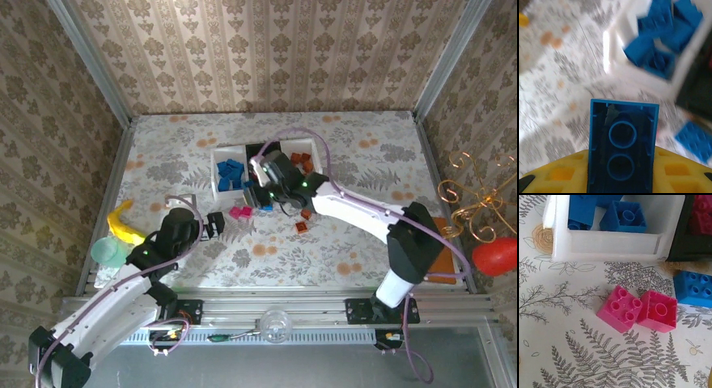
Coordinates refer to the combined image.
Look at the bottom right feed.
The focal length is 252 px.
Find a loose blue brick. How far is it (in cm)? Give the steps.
Pixel: (698, 288)
Edge pixels: (696, 305), (700, 274)
Apparent size = √((700 − 696)² + (305 − 274)²) = 31 px
Actual size ≈ 3.5 cm
Distance = focal length × actual size / apparent size = 252 × 3.5 / 31 = 28.5 cm
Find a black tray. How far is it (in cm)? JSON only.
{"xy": [705, 249], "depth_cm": 27.3}
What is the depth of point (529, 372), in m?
0.206
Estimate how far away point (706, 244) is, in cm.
27.1
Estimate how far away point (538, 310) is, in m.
0.230
